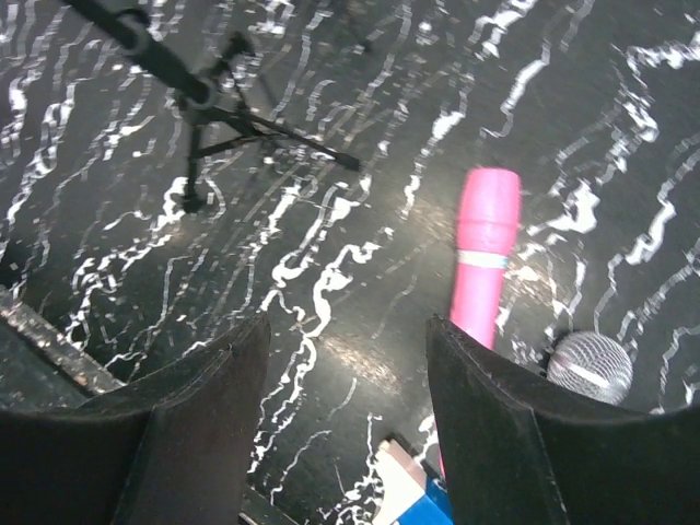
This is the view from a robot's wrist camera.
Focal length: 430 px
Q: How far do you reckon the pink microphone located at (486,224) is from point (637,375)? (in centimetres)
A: 16.4
